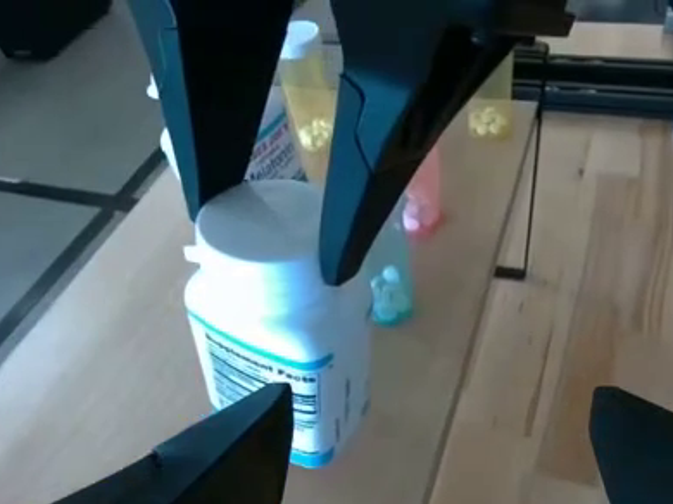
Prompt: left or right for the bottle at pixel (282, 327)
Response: left

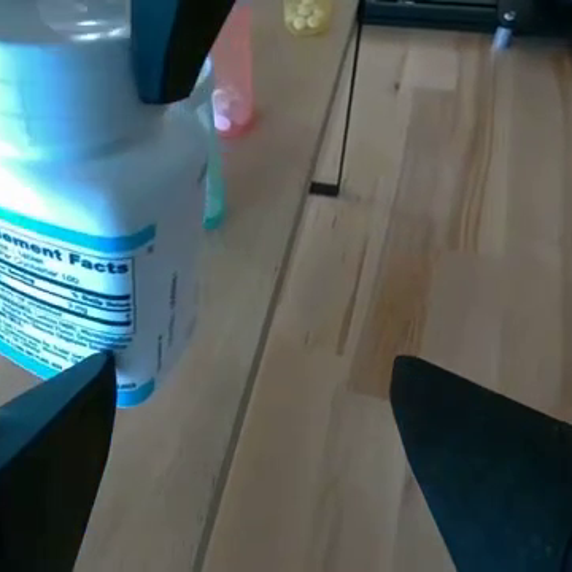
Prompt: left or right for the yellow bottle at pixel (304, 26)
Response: right

